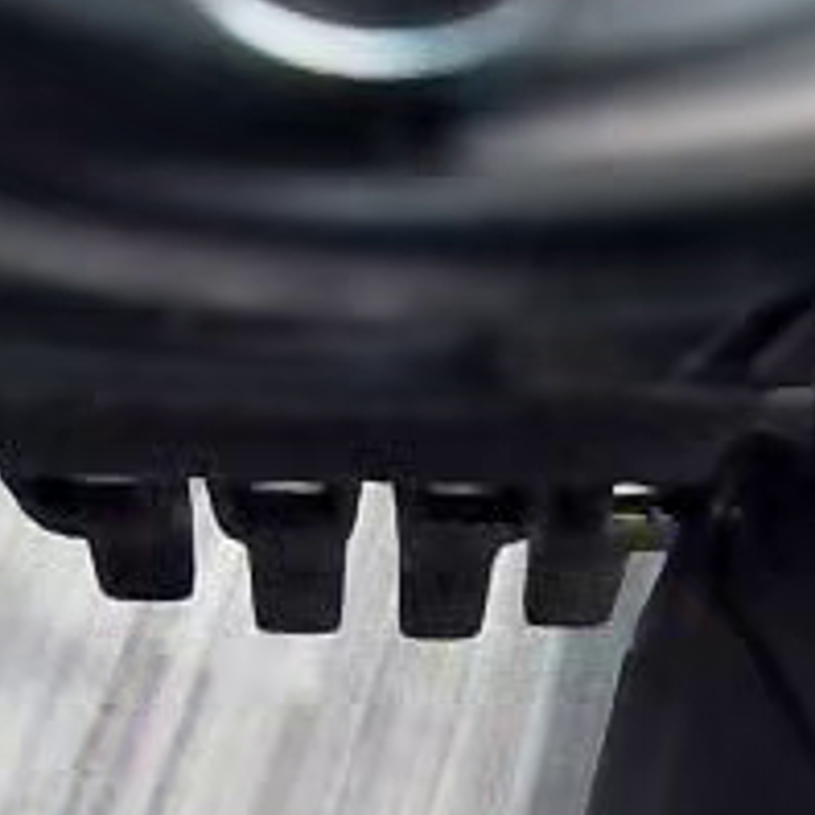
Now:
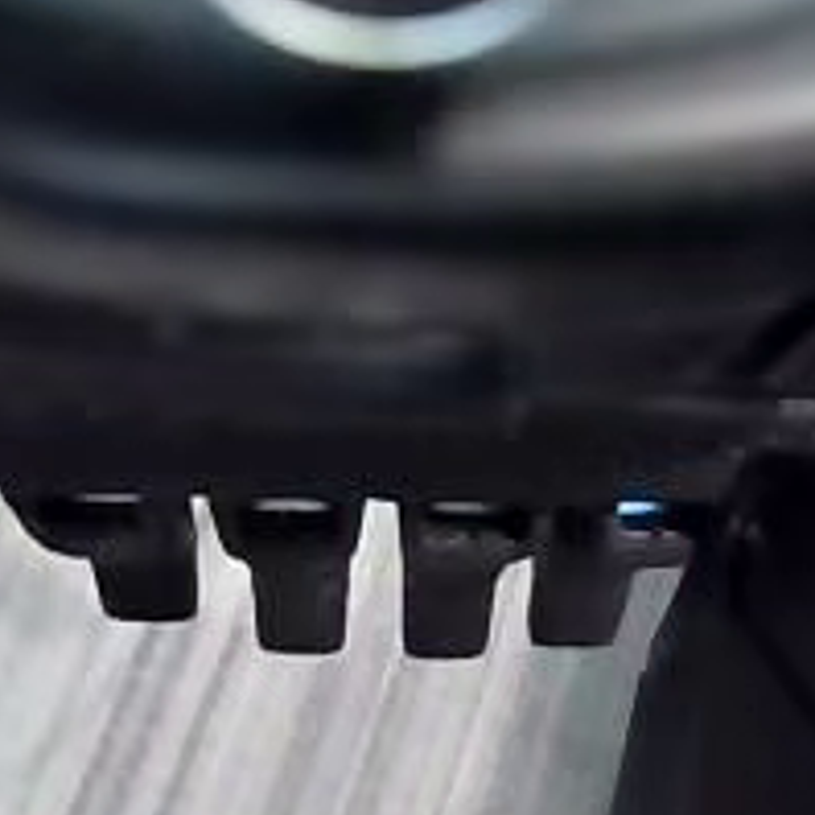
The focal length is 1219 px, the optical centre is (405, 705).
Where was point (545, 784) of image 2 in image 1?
out of view
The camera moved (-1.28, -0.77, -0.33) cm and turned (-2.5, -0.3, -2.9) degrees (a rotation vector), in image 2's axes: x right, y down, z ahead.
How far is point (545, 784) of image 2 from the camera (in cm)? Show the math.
Match in image 1: out of view, so can't triangulate
Depth ≈ 63.7 cm
